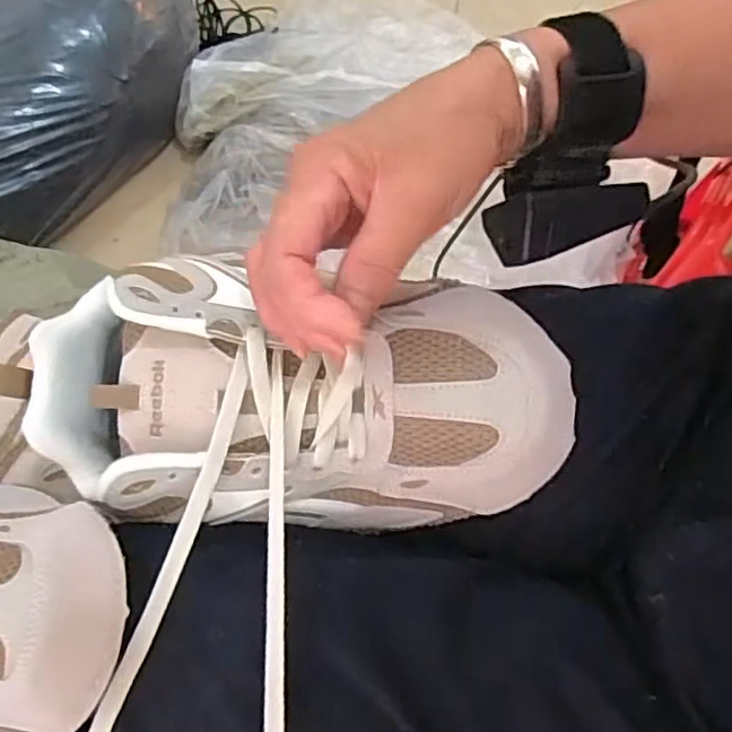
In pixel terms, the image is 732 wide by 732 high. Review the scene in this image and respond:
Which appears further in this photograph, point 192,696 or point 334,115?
point 334,115

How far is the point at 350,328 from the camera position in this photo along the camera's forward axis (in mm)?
264

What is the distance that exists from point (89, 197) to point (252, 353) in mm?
636

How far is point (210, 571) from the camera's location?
0.298 meters

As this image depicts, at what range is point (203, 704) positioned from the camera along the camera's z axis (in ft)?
0.917

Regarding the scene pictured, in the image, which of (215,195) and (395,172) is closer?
(395,172)

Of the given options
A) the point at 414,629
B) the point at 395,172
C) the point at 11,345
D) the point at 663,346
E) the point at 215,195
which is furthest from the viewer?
the point at 215,195

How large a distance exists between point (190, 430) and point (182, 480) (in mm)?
22

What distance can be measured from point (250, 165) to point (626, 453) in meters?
0.589

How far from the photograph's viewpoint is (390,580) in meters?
0.309

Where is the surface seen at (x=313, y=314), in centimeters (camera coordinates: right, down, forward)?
(-2.0, -1.9, 26.0)

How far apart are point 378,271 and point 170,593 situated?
158 millimetres

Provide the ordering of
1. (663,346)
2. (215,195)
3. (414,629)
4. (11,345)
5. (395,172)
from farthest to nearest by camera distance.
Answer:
(215,195) → (11,345) → (663,346) → (414,629) → (395,172)

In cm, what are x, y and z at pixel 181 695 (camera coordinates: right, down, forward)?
(-7.4, 13.1, 27.8)

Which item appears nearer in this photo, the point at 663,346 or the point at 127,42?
the point at 663,346

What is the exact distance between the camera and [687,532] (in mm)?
291

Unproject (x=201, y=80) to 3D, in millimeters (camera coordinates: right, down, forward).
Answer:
(-202, -350, 824)

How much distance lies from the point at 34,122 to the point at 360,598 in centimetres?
69.0

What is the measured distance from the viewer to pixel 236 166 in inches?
30.81

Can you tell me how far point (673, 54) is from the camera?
0.939ft

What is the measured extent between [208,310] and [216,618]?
0.431ft

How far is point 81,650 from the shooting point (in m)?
0.265

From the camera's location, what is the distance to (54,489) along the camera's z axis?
1.200 ft
